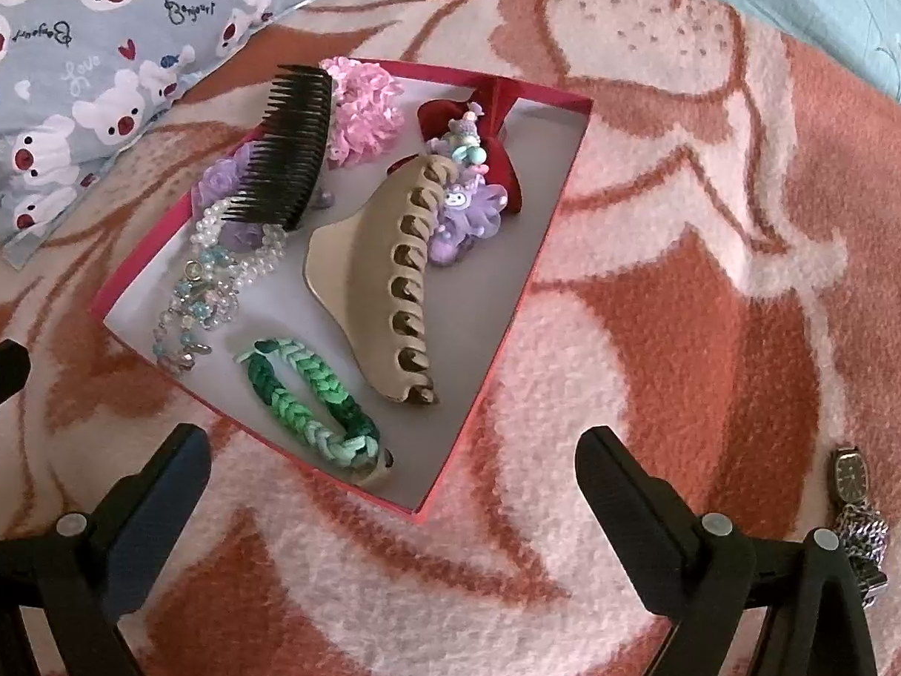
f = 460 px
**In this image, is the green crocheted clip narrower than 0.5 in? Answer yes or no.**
No.

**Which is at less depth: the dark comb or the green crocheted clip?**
The green crocheted clip.

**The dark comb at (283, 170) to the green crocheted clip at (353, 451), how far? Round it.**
About 6 in.

